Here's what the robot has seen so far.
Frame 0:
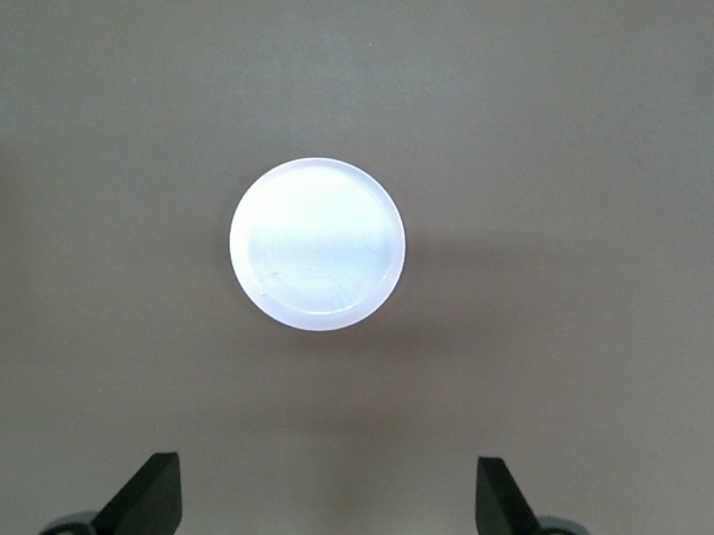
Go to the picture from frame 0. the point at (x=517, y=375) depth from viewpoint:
581 millimetres
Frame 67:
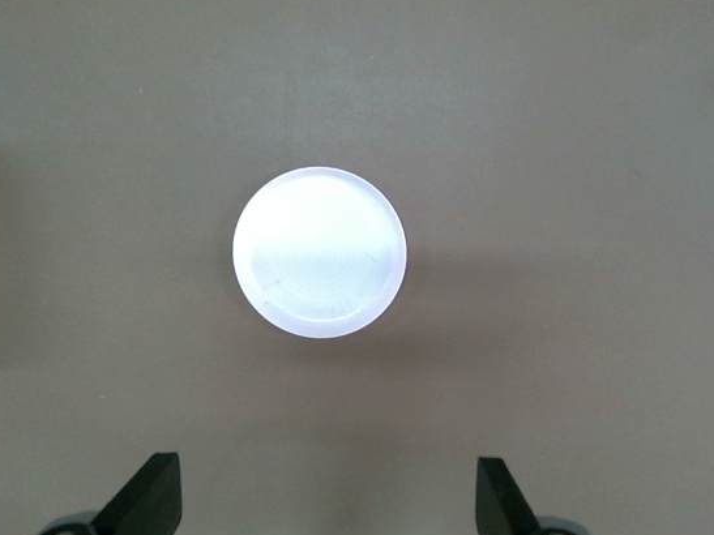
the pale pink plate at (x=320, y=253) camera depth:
552 millimetres
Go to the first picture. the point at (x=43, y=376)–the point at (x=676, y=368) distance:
742 millimetres
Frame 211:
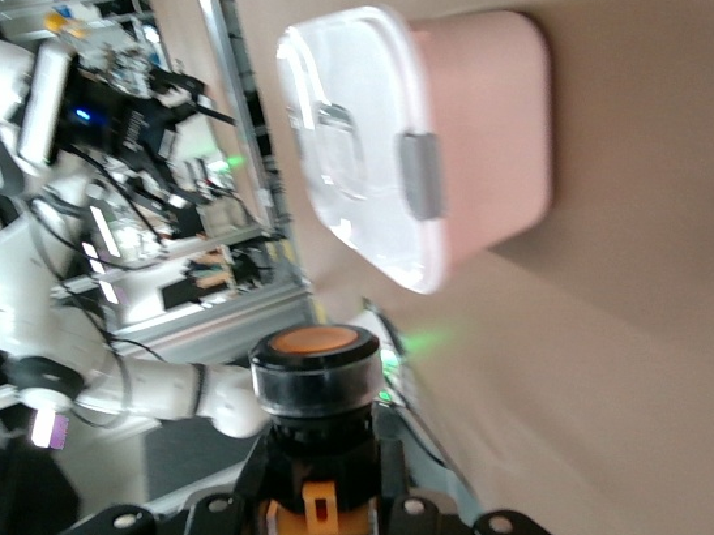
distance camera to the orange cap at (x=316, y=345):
140 millimetres
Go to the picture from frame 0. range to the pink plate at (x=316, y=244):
546 millimetres
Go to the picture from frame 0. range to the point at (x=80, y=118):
527 millimetres
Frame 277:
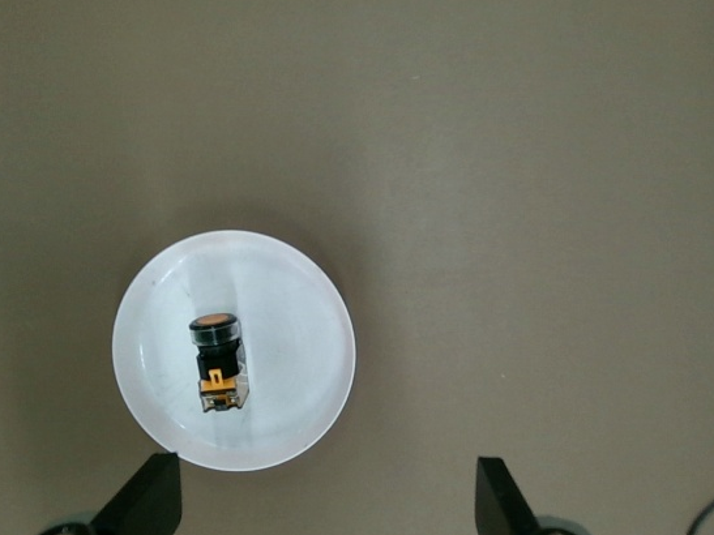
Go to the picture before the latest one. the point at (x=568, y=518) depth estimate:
624 millimetres
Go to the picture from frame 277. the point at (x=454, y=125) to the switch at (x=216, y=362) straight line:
248 millimetres
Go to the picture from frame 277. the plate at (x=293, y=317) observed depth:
388 millimetres
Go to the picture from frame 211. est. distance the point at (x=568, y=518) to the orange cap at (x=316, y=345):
635 millimetres
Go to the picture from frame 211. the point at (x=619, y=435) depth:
481 millimetres
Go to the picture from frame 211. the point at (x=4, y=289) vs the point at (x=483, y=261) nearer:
The point at (x=483, y=261)
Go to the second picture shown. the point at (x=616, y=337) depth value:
572 millimetres
